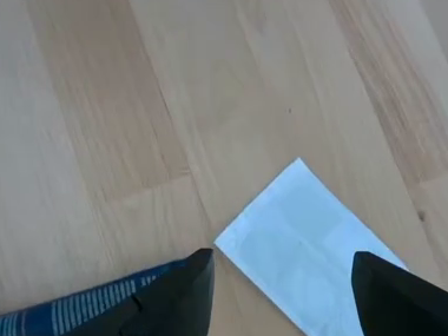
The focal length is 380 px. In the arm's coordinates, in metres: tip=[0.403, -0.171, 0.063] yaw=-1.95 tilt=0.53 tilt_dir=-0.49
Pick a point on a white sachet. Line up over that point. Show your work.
White sachet: at (308, 261)
Spot straight below the gripper: (261, 266)
Gap right in the image ≈ 0.021 m
Gap up in the image ≈ 0.002 m
Image right, in the arm's axes = (cos(yaw), sin(yaw)) = (cos(-1.95), sin(-1.95)) = (-0.370, -0.929)
Image up, in the arm's axes = (-sin(yaw), cos(yaw)) = (0.929, -0.370)
Move = gap right * image right + gap up * image up = 0.021 * (-0.370, -0.929) + 0.002 * (0.929, -0.370) = (-0.006, -0.020) m
New position = tip + move = (0.403, -0.171) + (-0.006, -0.020) = (0.397, -0.191) m
Distance to move = sqrt((-0.006)^2 + (-0.020)^2) = 0.021 m
Already lined up (within 0.02 m)? 0.021 >= 0.02, so no
